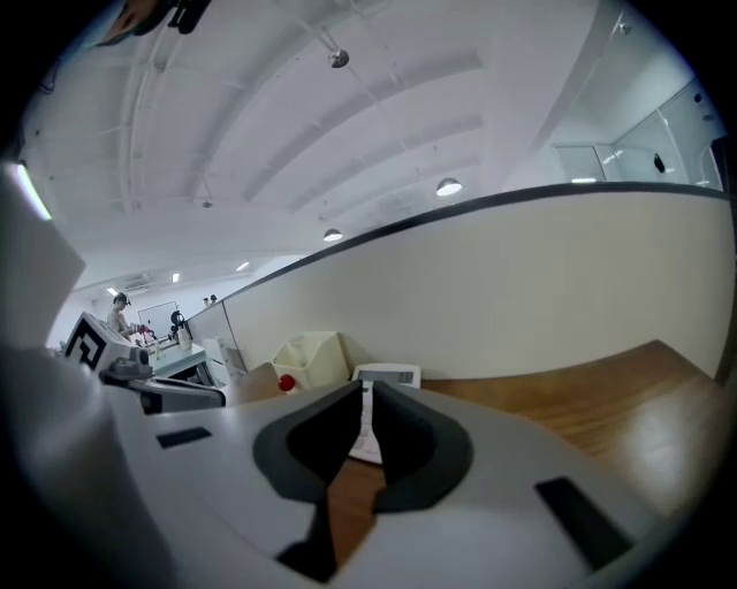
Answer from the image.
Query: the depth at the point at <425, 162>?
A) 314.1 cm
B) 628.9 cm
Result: A
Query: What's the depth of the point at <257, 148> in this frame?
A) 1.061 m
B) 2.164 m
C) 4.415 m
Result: B
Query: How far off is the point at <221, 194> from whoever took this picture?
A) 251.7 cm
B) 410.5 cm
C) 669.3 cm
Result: A
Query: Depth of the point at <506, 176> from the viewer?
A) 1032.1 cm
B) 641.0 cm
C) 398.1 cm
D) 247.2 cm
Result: D
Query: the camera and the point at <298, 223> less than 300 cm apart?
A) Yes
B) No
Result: B
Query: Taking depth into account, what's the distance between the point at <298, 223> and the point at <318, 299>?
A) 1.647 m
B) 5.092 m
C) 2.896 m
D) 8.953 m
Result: B
